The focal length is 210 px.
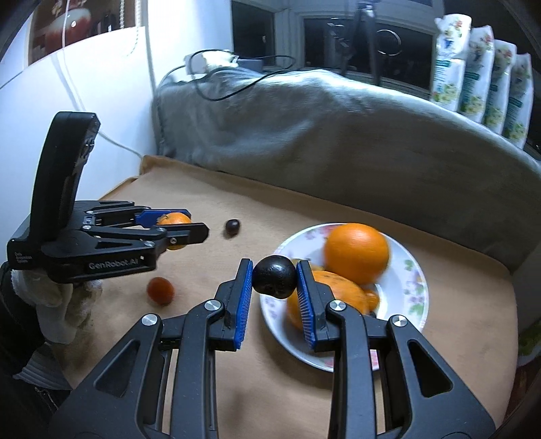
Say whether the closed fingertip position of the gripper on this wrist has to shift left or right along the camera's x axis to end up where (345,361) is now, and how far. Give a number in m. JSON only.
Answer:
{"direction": "right", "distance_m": 0.022}

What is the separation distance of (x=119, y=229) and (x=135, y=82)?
43.7 cm

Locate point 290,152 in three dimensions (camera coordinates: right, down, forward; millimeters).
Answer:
(26, -85, 279)

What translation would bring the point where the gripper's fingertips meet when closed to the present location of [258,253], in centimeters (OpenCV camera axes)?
(-1.8, 1.4, 13.4)

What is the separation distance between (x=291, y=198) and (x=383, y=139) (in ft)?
0.545

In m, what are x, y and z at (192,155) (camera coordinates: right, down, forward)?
(-0.172, -0.125, 0.418)

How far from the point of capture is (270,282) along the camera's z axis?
113 millimetres

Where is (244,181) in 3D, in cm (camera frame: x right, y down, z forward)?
(-4.8, -5.7, 36.5)

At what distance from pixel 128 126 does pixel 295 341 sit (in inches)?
20.58

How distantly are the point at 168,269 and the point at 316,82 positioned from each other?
0.312m

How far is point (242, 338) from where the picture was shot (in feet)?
0.241

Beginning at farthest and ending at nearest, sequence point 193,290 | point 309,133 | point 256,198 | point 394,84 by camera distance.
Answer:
point 394,84, point 256,198, point 309,133, point 193,290

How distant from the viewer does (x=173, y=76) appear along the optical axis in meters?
0.391

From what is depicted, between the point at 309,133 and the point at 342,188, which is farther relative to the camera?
the point at 342,188

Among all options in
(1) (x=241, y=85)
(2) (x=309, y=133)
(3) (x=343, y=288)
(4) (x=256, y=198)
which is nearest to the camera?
(3) (x=343, y=288)

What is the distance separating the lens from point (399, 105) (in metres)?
0.184

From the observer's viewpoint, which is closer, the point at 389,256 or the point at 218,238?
the point at 389,256

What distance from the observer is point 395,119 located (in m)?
0.193

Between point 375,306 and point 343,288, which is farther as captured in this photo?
point 375,306

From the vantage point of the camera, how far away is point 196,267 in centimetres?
24.9

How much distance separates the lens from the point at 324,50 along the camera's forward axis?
0.777m

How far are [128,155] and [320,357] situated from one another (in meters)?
0.534

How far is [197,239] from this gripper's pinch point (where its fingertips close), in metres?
0.082

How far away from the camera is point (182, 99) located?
1.164 feet

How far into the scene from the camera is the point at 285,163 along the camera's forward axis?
0.294 meters

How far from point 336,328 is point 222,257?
0.693ft

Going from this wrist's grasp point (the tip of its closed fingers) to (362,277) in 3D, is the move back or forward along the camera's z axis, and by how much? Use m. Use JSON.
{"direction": "forward", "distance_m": 0.058}
